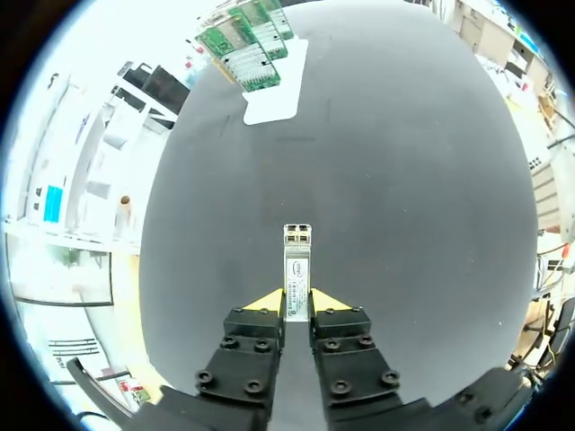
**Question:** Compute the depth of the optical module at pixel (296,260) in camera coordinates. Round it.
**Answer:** 0.11 m or so.

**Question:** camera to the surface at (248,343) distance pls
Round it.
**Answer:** 0.07 m from the camera.

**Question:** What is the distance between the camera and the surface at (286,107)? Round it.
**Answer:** Close to 0.23 m.

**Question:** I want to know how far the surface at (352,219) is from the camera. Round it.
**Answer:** It's about 0.18 m away.

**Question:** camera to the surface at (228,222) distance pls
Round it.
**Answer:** 0.22 m or so.

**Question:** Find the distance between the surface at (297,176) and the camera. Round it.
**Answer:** The camera is 0.20 m from the surface at (297,176).

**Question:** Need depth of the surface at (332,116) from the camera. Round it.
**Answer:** It's about 0.21 m away.

